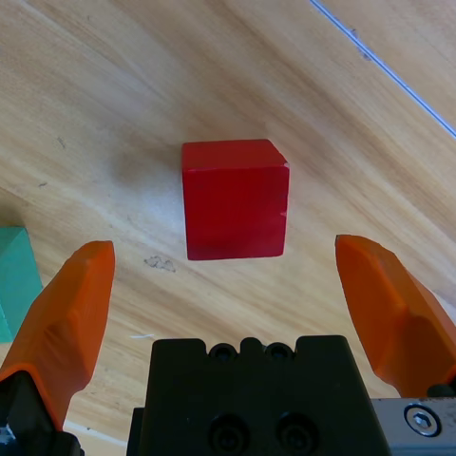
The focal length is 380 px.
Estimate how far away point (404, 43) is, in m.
0.16
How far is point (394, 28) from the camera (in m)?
0.15
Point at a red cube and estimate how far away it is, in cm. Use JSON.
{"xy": [236, 180], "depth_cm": 13.9}
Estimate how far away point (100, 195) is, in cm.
18.2
